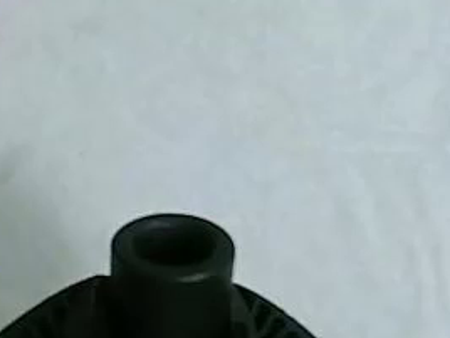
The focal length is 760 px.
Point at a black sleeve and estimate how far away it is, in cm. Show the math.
Location: (172, 330)
Edges: (115, 334), (234, 336)
Size in the image = sqrt((234 - 115)**2 + (336 - 334)**2) = 119 px
Actual size ~ 2.0 cm
Distance = focal length * actual size / size in the image = 760 * 2.0 / 119 = 12.8 cm
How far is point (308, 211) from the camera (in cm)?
18.4
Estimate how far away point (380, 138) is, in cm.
19.0
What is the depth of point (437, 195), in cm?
18.8
